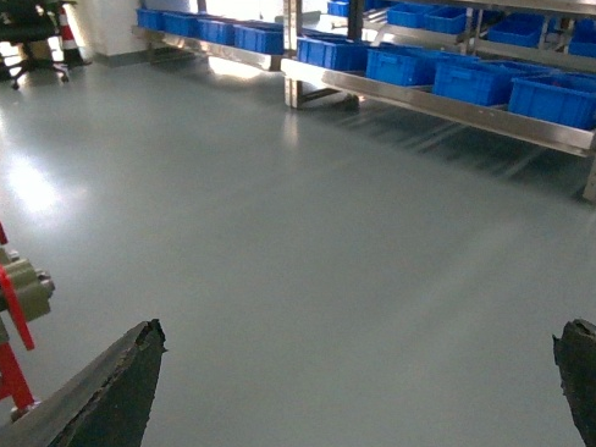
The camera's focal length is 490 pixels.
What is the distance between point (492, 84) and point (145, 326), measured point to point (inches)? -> 98 in
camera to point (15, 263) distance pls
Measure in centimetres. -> 53 cm
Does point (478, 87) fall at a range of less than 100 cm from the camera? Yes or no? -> no
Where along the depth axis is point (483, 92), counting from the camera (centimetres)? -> 233 cm
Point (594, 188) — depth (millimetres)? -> 2200 mm
